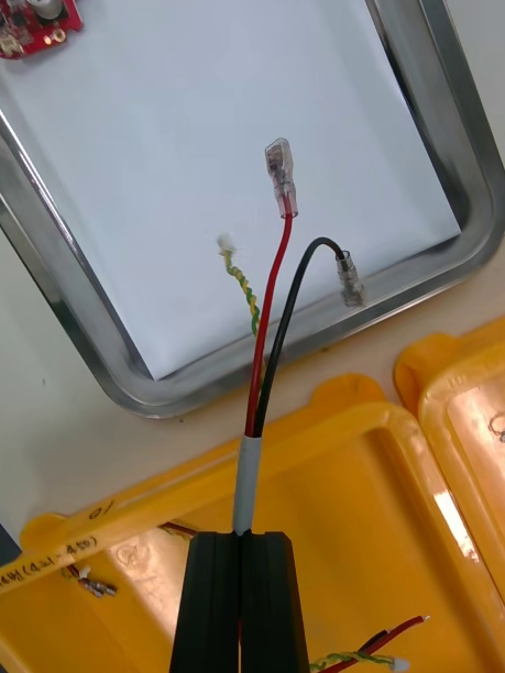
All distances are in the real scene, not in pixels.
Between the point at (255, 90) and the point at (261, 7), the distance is 4.2 centimetres.
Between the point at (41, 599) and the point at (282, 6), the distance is 41.9 centimetres.
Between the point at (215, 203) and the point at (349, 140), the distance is 8.7 centimetres.
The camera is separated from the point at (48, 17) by 22.9 centimetres.
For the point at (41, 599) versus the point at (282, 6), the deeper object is the point at (41, 599).
